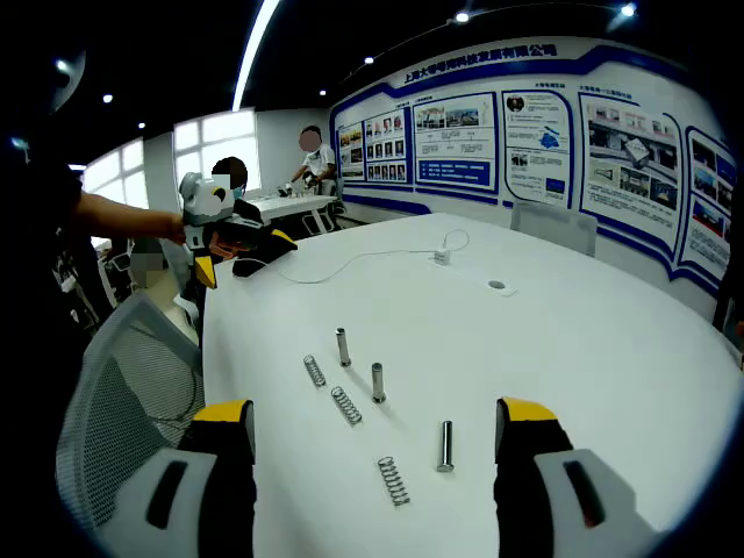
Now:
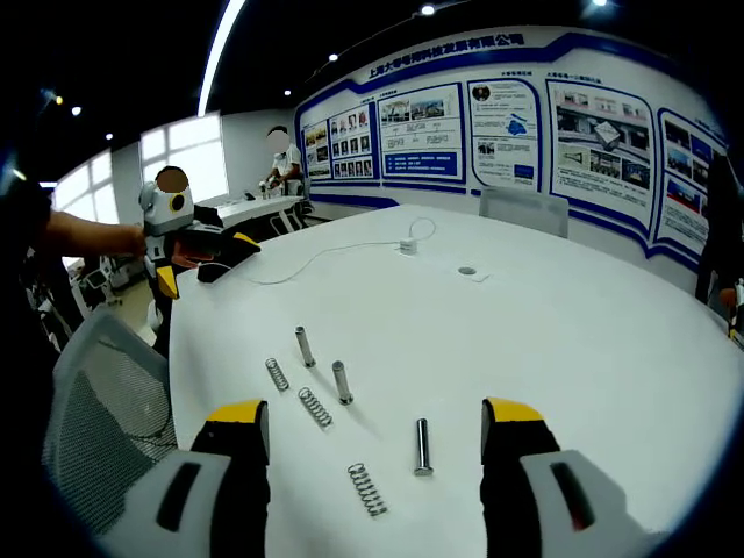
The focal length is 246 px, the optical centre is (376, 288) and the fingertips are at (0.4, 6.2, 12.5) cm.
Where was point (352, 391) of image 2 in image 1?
[385, 391]
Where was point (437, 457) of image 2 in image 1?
[458, 456]
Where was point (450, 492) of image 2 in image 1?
[469, 488]
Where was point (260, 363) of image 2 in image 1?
[298, 359]
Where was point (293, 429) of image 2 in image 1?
[325, 424]
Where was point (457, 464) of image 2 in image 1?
[474, 464]
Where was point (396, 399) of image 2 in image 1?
[424, 399]
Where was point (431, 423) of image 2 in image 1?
[455, 425]
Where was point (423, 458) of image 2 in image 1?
[446, 456]
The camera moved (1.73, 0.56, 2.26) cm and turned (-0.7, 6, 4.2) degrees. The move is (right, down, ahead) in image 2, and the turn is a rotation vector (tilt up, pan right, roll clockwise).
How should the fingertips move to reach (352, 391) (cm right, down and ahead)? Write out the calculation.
Match in image 1: (385, 391)
Lens distortion: too large to triangulate
Depth ≈ 26.3 cm
Right of the camera ≈ -2.7 cm
Down from the camera ≈ 11.7 cm
Offset = (right, down, depth) - fingertips = (-2.7, 11.7, 26.3) - (0.4, 6.2, 12.5) = (-3.1, 5.5, 13.8) cm
Between the fingers? no
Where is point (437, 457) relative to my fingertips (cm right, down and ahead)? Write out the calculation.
Match in image 1: (458, 456)
Lens distortion: too large to triangulate
Depth ≈ 18.2 cm
Right of the camera ≈ 5.6 cm
Down from the camera ≈ 15.5 cm
Offset = (right, down, depth) - fingertips = (5.6, 15.5, 18.2) - (0.4, 6.2, 12.5) = (5.2, 9.3, 5.7) cm
Between the fingers? no
